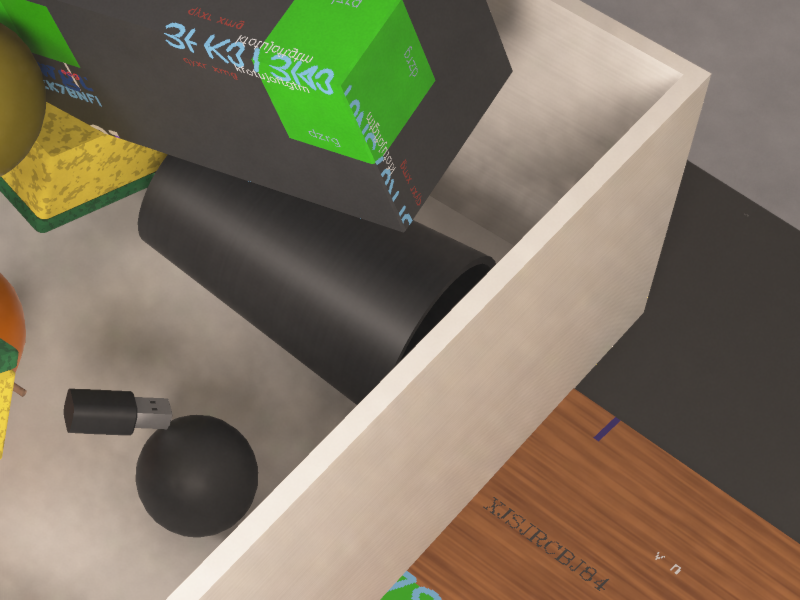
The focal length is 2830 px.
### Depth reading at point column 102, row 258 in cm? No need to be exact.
100 cm

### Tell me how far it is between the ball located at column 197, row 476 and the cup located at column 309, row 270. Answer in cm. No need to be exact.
8 cm

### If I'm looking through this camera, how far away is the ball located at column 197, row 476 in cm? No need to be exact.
90 cm

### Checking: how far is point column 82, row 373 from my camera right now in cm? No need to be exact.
97 cm

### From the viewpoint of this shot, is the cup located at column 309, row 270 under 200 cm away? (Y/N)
Y

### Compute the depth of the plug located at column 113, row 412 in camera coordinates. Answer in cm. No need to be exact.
90 cm

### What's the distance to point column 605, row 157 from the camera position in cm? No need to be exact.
90 cm

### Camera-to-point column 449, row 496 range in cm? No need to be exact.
93 cm

